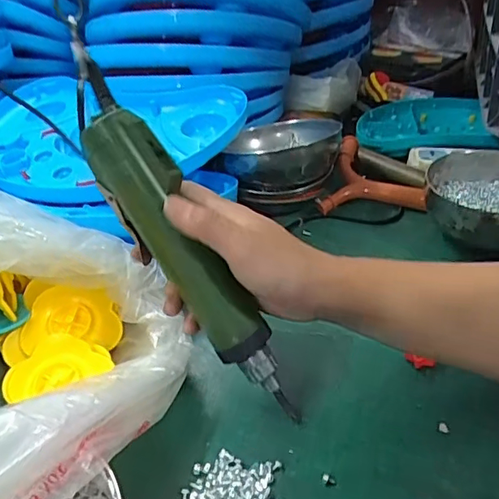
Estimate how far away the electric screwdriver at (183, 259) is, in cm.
35.5
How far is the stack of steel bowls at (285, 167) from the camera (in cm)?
61.9
